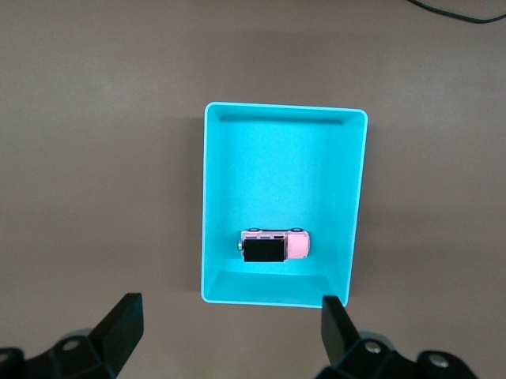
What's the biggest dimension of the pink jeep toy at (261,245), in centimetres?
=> Roughly 12.9 centimetres
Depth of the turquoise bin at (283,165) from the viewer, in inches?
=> Roughly 22.3 inches
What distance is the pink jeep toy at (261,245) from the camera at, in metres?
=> Roughly 0.535 metres
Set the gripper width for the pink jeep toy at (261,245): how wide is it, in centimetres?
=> Roughly 5.6 centimetres
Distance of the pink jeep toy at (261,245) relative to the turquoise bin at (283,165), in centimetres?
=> Roughly 15.1 centimetres
